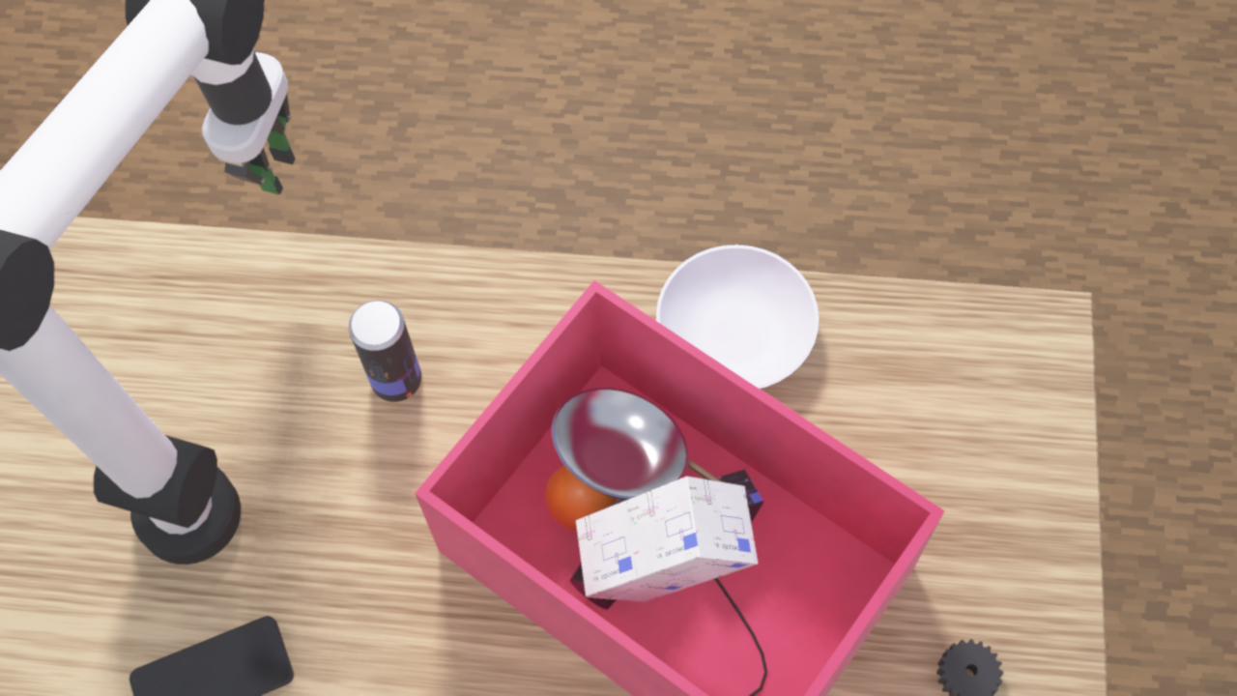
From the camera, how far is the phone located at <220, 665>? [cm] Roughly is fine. Close to 144 centimeters.
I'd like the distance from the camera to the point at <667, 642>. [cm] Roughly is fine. About 145 centimeters from the camera.
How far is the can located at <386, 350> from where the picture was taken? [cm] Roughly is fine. I'd estimate 145 centimeters.
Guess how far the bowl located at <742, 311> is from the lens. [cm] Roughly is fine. The camera is 159 centimeters from the bowl located at <742, 311>.
